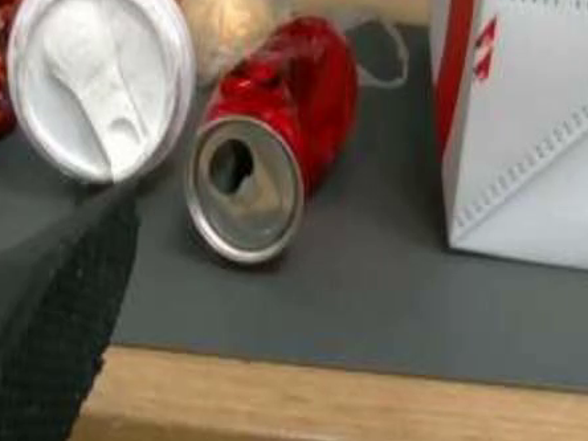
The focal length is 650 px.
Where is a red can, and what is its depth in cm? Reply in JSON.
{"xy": [277, 122], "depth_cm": 27.7}
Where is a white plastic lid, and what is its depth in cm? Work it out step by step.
Pixel: (101, 43)
Endpoints: (8, 68), (194, 68)
Size in pixels = 194 − 8 = 186 px
True size ≈ 8.7 cm
Distance from the camera = focal length × true size / size in pixels = 650 × 8.7 / 186 = 30.4 cm
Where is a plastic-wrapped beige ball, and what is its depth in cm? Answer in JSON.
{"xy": [228, 12], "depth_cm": 45.2}
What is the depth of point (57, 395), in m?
0.09
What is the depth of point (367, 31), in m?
0.59
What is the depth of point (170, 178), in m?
0.35
